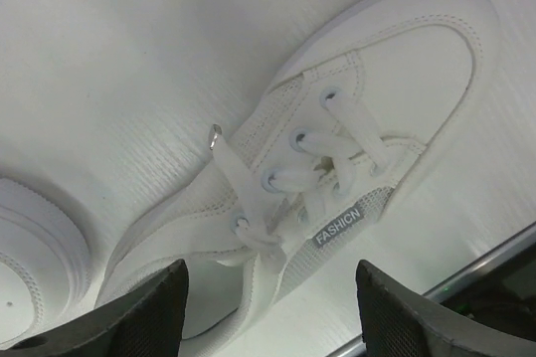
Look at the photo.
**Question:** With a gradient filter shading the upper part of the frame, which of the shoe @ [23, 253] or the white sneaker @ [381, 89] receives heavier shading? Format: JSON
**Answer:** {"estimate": "the white sneaker"}

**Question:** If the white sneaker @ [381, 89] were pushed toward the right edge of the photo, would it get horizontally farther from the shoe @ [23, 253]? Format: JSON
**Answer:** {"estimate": "yes"}

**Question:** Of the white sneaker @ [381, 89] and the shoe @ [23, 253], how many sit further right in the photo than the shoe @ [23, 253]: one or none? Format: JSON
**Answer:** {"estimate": "one"}

